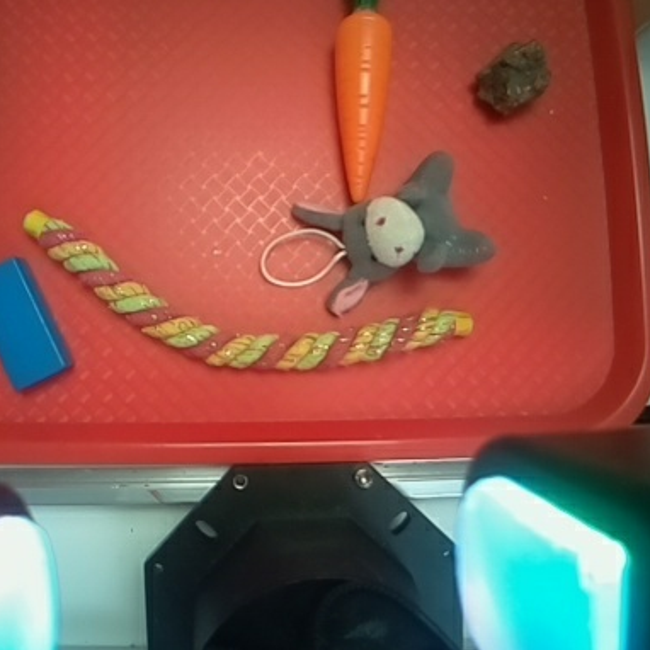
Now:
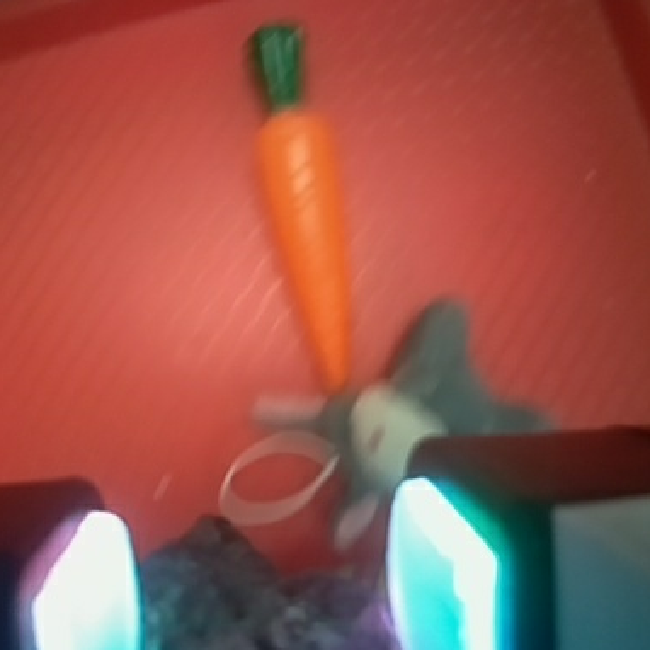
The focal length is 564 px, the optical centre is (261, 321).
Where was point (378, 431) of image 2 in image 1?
[381, 219]
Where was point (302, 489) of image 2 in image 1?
[317, 269]
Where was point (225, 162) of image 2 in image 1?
[312, 40]
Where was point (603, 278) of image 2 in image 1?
[547, 179]
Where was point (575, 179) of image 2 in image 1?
[543, 111]
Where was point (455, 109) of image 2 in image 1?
[473, 45]
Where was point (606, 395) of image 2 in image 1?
[533, 256]
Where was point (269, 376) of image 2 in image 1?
[311, 189]
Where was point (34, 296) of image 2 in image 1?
[158, 98]
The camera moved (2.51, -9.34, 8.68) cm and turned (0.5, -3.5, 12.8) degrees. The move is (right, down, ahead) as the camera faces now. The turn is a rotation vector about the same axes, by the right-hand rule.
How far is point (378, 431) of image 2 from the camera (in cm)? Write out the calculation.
Match in image 1: (381, 219)
Lens distortion: small
Corrected for the turn = (381, 219) rotated by (-0.5, 3.5, -12.8) degrees = (391, 194)
Shift in y = 194 - 431 = -237 px
Pixels from centre = 194 - 321 = -127 px
Depth = (focal length * move down - pixels from centre * move ahead) / shift = (564 * (-9.34) - (-127) * 8.68) / (-237) = (-5267.76 - (-1102.36)) / (-237) = -4165.4 / (-237) = 17.6 cm
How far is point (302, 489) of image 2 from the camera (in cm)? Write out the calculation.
Match in image 1: (317, 269)
Lens distortion: small
Corrected for the turn = (317, 269) rotated by (-0.5, 3.5, -12.8) degrees = (339, 259)
Shift in y = 259 - 489 = -230 px
Pixels from centre = 259 - 321 = -62 px
Depth = (focal length * move down - pixels from centre * move ahead) / shift = (564 * (-9.34) - (-62) * 8.68) / (-230) = (-5267.76 - (-538.16)) / (-230) = -4729.6 / (-230) = 20.6 cm
